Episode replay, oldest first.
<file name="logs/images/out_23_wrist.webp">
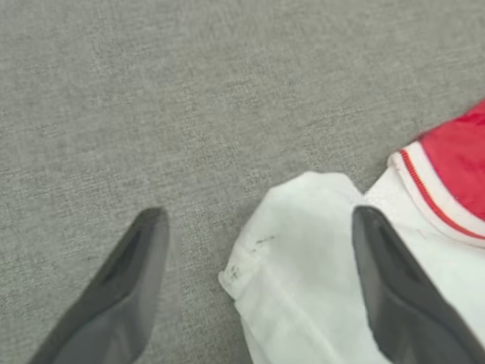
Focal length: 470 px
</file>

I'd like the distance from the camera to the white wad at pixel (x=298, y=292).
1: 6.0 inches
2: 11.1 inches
1: 6.0 inches
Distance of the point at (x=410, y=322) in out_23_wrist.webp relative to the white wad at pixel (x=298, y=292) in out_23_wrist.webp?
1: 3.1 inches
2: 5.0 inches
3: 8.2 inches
1: 3.1 inches
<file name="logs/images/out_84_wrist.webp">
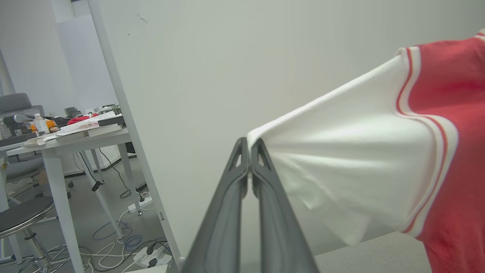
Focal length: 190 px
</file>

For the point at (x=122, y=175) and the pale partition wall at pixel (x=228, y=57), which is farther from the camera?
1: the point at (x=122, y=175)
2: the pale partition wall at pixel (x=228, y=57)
1: the point at (x=122, y=175)
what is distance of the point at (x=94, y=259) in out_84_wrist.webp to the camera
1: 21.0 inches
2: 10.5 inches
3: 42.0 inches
3: 42.0 inches
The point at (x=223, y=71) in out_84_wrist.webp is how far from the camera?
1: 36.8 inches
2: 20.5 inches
2: 20.5 inches
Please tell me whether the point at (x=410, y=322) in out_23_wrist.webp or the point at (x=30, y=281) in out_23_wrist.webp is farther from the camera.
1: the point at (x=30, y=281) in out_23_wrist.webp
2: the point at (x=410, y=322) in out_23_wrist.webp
1: the point at (x=30, y=281) in out_23_wrist.webp
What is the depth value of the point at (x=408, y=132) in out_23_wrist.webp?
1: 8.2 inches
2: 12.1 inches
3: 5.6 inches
1: 8.2 inches
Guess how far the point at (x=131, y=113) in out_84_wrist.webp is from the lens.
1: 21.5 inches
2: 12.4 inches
1: 21.5 inches
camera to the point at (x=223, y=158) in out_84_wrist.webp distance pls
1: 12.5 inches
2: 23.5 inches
2: 23.5 inches
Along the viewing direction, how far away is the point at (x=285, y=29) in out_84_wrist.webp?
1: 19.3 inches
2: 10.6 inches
1: 19.3 inches
